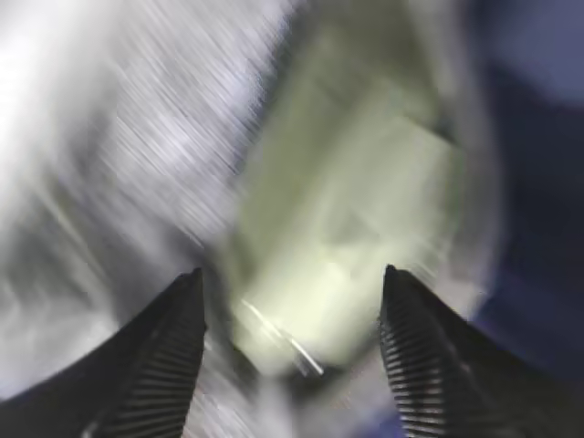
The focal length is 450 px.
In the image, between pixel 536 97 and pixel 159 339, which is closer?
pixel 159 339

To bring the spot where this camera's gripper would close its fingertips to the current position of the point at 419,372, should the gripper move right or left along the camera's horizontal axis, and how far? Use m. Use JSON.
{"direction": "right", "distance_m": 0.026}

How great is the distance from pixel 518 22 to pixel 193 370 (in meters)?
0.168

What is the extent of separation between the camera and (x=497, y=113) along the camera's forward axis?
17.8cm

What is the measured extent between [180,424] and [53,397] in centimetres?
4.2

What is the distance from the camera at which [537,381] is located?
0.227ft

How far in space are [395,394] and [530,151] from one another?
0.349ft

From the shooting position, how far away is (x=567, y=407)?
62mm

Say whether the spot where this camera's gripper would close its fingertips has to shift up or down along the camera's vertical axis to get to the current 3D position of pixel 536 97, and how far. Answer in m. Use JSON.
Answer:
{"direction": "up", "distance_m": 0.064}

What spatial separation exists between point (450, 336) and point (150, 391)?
0.055 meters

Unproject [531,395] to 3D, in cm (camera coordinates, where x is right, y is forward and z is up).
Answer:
(3.4, 6.5, -2.8)

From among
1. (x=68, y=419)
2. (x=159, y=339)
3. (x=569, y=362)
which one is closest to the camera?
(x=68, y=419)

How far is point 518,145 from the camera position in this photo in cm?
16.9

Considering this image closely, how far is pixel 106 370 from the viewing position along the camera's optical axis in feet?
0.239

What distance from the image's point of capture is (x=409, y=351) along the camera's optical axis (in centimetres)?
9.6

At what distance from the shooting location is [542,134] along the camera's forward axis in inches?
6.37

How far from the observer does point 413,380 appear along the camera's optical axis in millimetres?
94

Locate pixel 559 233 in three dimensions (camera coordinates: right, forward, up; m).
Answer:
(0.090, 0.154, -0.010)

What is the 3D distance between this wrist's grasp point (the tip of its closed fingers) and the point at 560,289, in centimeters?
9.6

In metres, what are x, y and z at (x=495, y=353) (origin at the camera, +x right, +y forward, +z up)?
(0.035, 0.078, -0.026)

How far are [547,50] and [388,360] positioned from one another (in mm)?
126

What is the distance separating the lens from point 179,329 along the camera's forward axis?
0.097m

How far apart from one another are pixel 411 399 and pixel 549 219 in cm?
9.6

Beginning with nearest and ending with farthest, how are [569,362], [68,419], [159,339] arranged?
[68,419] → [159,339] → [569,362]

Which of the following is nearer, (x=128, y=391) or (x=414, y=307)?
(x=128, y=391)

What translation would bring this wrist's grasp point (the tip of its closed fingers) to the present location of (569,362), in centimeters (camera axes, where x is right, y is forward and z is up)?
(9.2, 2.7, -2.7)

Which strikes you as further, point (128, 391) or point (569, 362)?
point (569, 362)
